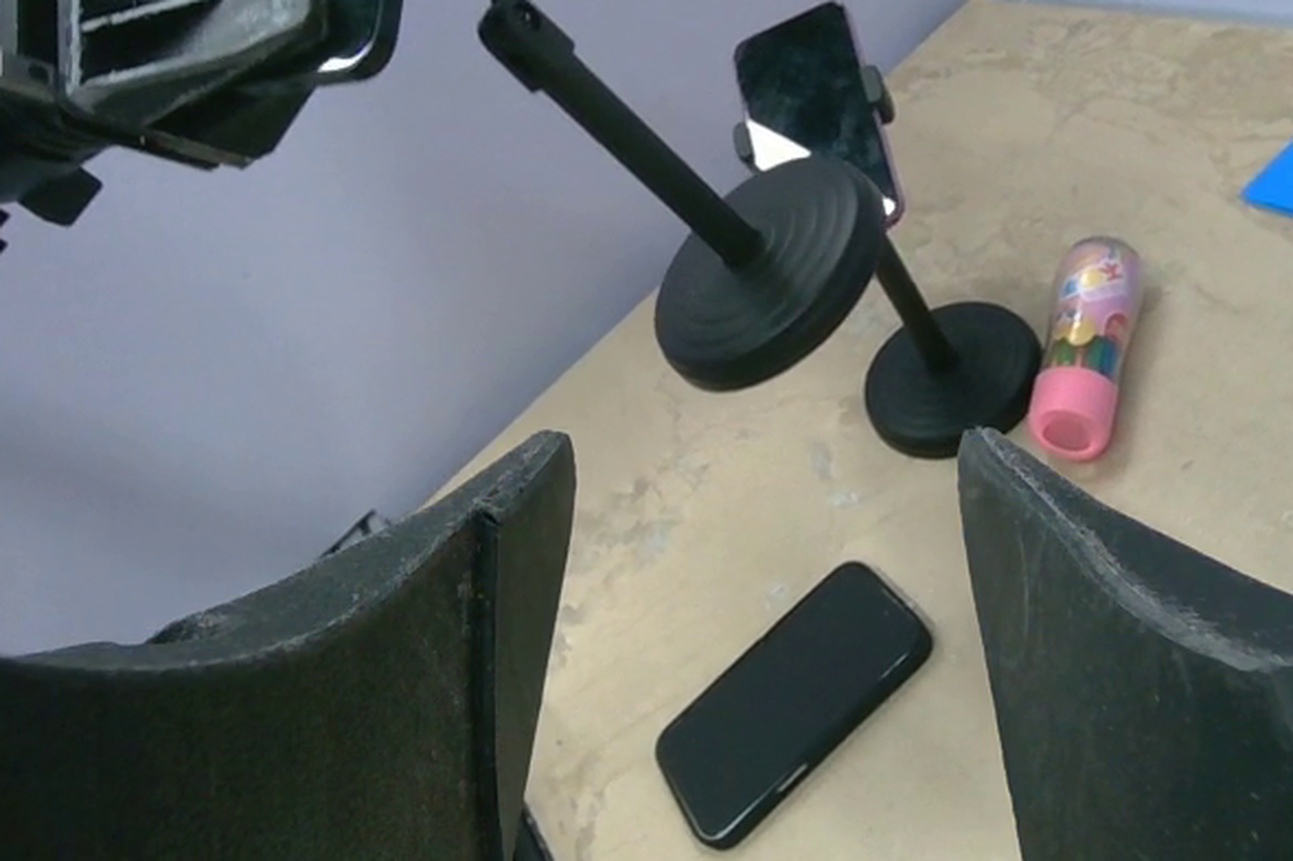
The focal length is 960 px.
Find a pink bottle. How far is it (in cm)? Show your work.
Pixel: (1096, 281)
Edges: (1046, 339), (1123, 355)
Apparent size = √((1123 − 1046)² + (355 − 339)²) = 79 px
Physical size ≈ 4.1 cm
Distance from the camera = focal length × physical size / apparent size = 960 × 4.1 / 79 = 49.8 cm
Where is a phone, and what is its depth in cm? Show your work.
Pixel: (761, 728)
Edges: (679, 807), (898, 594)
Apparent size = √((898 − 679)² + (807 − 594)²) = 305 px
Physical size ≈ 15.1 cm
Distance from the camera = focal length × physical size / apparent size = 960 × 15.1 / 305 = 47.5 cm
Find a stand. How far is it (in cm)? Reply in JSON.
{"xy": [774, 259], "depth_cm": 37.0}
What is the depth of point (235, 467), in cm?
71.2
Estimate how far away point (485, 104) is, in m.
0.719
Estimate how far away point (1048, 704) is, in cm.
10.2
